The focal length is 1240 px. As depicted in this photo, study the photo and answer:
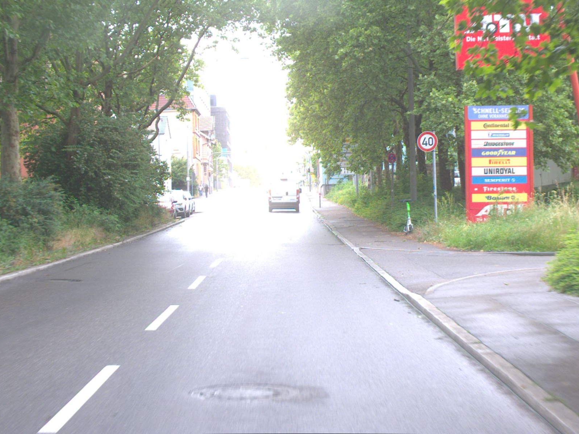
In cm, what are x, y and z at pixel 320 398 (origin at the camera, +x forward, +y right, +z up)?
(933, 24, -136)

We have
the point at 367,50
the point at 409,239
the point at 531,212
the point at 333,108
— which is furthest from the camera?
the point at 333,108

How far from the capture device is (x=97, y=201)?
3849 centimetres

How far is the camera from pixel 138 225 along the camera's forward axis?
134 feet

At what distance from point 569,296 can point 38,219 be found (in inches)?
575

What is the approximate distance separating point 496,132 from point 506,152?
0.64 metres

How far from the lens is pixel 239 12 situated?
5398 centimetres

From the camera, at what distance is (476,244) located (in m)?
30.2

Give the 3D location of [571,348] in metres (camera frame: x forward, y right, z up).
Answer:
(11.52, 2.63, -1.21)

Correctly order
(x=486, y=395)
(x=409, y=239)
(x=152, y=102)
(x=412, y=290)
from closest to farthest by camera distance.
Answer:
1. (x=486, y=395)
2. (x=412, y=290)
3. (x=409, y=239)
4. (x=152, y=102)

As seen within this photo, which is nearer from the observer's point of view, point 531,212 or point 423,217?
point 531,212

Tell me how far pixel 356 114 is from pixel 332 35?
10.7 ft

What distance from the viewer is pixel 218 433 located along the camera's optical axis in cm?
795

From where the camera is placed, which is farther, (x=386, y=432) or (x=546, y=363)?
(x=546, y=363)

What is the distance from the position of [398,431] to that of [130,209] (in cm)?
3211

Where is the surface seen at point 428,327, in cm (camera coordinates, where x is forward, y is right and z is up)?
(1432, 161, -127)

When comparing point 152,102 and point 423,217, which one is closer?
point 423,217

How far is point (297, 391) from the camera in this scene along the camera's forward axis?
31.5 ft

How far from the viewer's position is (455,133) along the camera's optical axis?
40.6 meters

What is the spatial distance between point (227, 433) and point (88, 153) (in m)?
31.7

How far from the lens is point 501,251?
2916 centimetres

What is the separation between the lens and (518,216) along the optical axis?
33.6 metres

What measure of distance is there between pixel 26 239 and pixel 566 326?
50.2 feet
